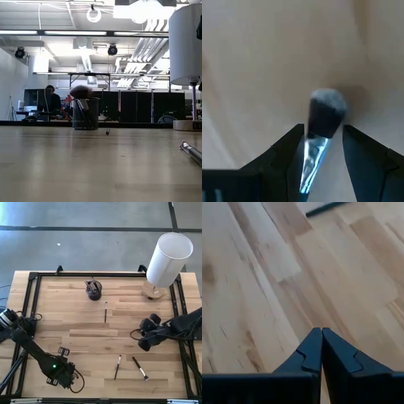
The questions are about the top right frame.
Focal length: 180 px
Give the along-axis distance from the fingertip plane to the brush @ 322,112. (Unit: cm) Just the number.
0.5

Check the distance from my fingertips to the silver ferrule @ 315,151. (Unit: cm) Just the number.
1.7

